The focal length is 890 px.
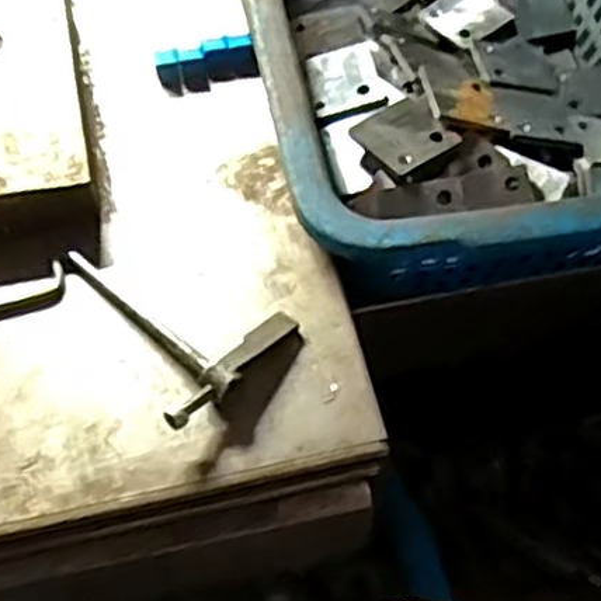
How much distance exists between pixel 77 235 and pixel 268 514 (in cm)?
15.5

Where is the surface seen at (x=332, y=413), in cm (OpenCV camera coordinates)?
(1.4, 4.8, 37.7)

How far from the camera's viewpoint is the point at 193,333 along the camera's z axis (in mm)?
393

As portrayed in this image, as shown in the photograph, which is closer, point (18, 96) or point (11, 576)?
point (11, 576)

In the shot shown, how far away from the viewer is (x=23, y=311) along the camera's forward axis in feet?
1.331

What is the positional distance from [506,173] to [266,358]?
17.7 centimetres

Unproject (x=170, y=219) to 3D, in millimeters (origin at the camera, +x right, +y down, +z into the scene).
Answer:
(-61, -38, 434)

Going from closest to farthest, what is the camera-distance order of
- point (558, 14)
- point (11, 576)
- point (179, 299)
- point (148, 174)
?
point (11, 576), point (179, 299), point (148, 174), point (558, 14)

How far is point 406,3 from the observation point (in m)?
0.599

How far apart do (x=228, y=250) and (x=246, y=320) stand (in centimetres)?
4.3

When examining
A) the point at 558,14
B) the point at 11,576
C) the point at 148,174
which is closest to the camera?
the point at 11,576

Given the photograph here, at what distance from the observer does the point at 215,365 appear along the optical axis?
373 millimetres

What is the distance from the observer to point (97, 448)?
371 mm

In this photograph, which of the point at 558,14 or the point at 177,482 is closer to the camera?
the point at 177,482

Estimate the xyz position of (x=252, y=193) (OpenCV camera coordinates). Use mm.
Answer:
(-23, -51, 440)

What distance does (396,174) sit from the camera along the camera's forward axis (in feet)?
1.531

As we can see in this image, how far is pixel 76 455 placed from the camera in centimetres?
36.9

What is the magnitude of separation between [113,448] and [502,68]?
0.330m

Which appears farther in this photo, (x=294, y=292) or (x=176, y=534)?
(x=294, y=292)

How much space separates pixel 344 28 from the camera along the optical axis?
57.5 cm

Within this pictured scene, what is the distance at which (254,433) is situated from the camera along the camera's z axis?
0.375 meters

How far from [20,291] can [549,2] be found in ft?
1.365

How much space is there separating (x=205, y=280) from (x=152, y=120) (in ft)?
0.334
